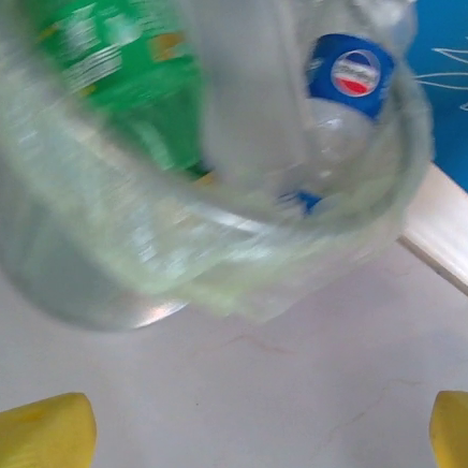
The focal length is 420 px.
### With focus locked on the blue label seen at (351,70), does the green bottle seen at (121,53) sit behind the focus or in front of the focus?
In front of the focus

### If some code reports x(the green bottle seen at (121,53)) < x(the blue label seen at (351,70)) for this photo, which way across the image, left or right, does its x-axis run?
Right

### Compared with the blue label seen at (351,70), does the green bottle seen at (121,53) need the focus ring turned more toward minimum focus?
Yes

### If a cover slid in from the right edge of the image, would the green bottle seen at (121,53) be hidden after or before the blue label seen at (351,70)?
After

